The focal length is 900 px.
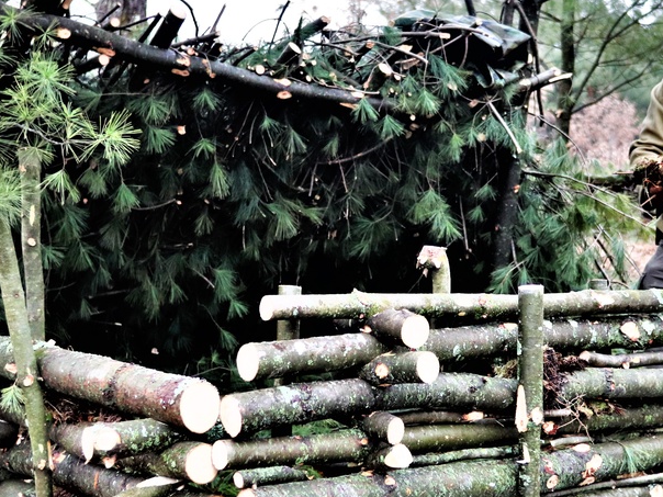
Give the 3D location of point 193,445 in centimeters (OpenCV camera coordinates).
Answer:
(-44, 64, 294)

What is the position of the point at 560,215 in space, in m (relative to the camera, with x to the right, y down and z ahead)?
(1.48, -0.21, 5.72)

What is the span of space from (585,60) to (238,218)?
4.86m

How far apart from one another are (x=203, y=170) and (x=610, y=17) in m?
4.43

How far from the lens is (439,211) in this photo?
5.15 metres

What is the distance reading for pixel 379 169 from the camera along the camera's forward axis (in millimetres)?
5236

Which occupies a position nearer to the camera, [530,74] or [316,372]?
[316,372]

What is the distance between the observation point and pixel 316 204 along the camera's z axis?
5154mm

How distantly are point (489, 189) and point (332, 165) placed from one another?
975mm

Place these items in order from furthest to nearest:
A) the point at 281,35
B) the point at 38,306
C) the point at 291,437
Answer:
the point at 281,35, the point at 38,306, the point at 291,437

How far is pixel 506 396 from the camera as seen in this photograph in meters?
3.49

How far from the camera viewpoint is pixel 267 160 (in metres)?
4.86

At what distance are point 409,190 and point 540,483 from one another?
2192mm

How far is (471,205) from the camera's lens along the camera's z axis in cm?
549

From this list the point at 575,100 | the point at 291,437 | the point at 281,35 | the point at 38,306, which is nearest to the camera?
the point at 291,437

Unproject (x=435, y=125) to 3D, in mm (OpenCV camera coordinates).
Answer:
(592, -700, 5100)

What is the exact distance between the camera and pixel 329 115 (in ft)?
16.0

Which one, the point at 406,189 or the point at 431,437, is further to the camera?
the point at 406,189

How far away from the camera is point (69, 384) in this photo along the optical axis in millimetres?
3357

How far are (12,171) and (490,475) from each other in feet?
7.32

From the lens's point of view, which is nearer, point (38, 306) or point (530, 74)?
point (38, 306)

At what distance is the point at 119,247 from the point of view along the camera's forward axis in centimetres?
474

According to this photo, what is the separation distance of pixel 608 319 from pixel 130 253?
2.52 meters
